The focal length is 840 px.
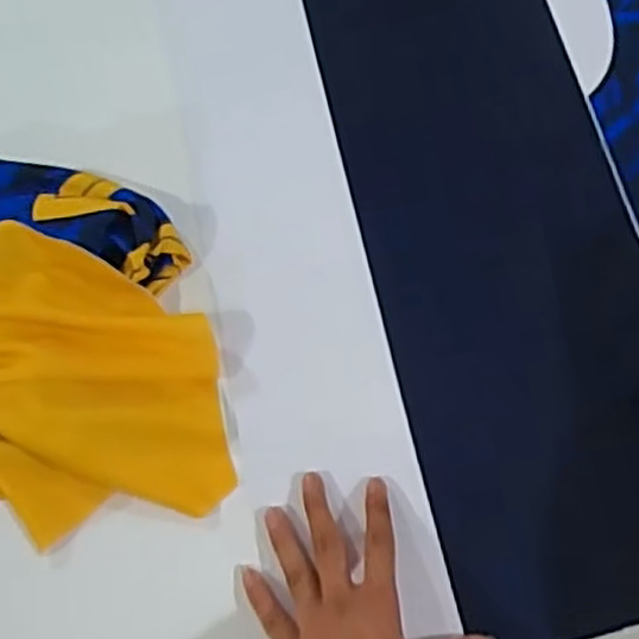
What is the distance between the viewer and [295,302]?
2.034 ft

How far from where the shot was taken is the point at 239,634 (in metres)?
0.559

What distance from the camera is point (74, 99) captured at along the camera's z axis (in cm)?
67.9

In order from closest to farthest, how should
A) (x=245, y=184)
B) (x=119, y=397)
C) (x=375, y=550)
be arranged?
(x=375, y=550) < (x=119, y=397) < (x=245, y=184)

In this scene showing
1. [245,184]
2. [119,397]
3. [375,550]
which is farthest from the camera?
[245,184]

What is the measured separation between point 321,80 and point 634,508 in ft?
1.295

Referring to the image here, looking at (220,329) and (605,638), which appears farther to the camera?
(220,329)

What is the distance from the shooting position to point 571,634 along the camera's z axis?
54.4 centimetres

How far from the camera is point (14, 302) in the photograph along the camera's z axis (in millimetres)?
603

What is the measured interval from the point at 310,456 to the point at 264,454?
1.25 inches

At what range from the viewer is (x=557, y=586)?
0.554m

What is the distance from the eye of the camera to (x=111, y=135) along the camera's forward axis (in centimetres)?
66.7

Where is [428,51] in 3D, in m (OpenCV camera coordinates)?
(0.090, -0.221, 0.674)

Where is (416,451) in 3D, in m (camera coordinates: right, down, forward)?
(0.066, 0.089, 0.580)

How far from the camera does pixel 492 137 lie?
0.645 metres

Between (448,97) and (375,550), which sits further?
(448,97)

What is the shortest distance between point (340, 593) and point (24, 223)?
0.331m

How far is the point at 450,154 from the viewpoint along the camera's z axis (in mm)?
644

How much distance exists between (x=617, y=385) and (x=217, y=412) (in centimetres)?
27.8

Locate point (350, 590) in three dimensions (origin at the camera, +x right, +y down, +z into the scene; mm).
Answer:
(19, 160, 519)

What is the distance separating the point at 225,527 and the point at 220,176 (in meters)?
0.260

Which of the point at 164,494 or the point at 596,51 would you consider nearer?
the point at 164,494

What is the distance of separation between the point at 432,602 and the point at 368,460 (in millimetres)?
98
